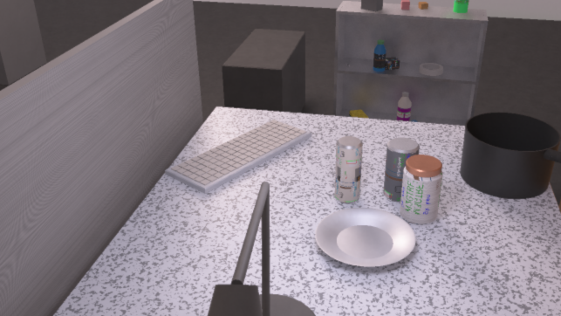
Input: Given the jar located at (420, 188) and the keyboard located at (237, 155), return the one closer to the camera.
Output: the jar
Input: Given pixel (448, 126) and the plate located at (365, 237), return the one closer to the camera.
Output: the plate located at (365, 237)
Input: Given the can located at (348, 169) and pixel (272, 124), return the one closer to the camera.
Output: the can located at (348, 169)
